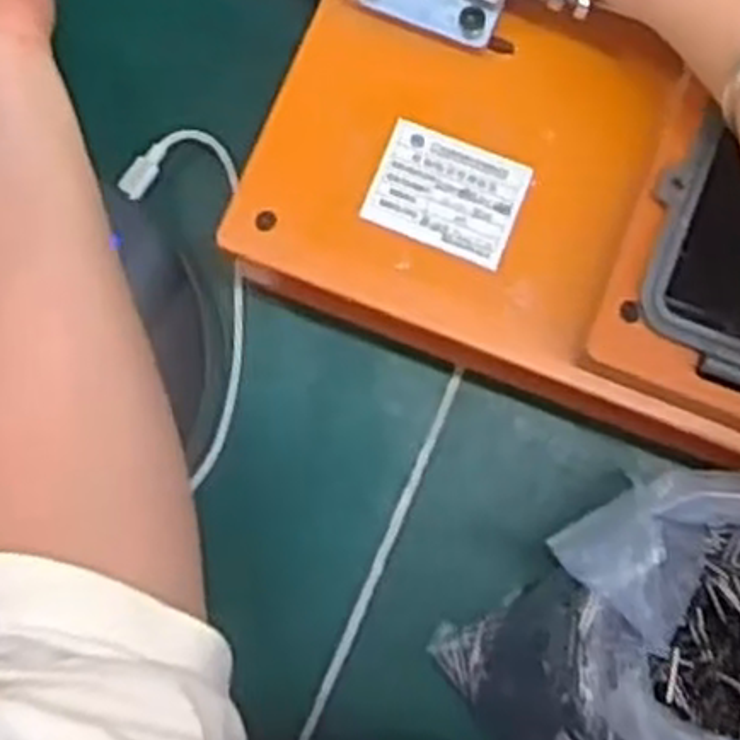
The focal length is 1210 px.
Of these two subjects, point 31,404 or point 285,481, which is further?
point 285,481

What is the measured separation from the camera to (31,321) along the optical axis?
0.405 meters

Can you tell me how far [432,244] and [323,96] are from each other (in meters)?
0.069

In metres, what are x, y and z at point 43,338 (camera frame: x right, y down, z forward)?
(-0.107, -0.011, 0.407)

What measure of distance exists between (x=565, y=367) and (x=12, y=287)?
0.191 meters

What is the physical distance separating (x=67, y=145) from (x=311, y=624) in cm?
21.4

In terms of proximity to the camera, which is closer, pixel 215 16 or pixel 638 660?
pixel 638 660

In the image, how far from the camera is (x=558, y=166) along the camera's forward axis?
1.451 ft

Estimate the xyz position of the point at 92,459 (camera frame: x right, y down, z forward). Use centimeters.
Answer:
(-9.1, 2.9, 40.9)

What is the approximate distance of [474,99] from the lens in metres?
0.447

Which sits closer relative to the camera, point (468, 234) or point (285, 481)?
point (468, 234)

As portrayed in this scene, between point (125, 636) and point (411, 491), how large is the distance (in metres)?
0.152

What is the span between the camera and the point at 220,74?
1.761 ft

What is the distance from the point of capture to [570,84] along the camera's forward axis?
1.449 ft

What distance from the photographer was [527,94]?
446 millimetres

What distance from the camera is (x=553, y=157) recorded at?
44.3 cm

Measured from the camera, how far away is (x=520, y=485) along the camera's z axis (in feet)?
1.659

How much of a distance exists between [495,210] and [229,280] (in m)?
0.129

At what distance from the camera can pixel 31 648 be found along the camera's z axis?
1.259 ft

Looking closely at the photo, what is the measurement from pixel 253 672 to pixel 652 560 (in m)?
0.170

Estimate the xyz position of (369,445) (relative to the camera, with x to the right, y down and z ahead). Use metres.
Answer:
(0.000, 0.031, 0.510)
